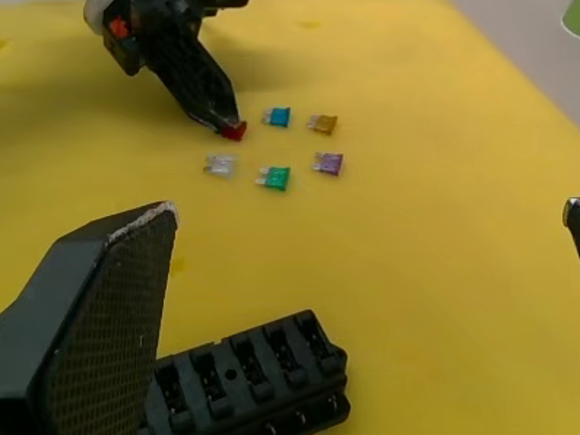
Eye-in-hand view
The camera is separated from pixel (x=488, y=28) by 0.562 m.
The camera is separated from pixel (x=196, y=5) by 0.360 m.
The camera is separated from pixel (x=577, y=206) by 0.099 m.
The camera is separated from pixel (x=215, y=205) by 0.328 m.
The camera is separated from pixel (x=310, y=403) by 0.237 m.
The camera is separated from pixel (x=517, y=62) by 0.522 m.
